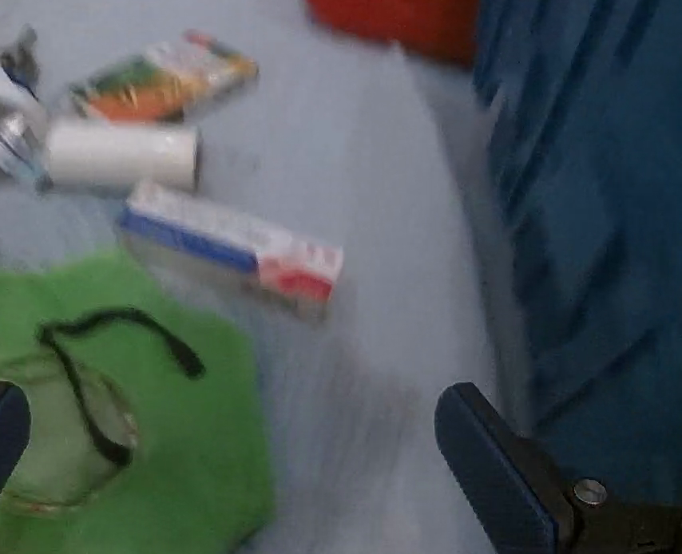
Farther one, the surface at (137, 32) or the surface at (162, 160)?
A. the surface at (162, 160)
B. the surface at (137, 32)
B

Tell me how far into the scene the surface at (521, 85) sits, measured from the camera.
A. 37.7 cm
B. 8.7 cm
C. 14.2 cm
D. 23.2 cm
D

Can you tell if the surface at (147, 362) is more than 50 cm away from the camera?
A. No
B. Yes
A

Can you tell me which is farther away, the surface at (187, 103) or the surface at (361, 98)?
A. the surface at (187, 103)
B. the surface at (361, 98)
B

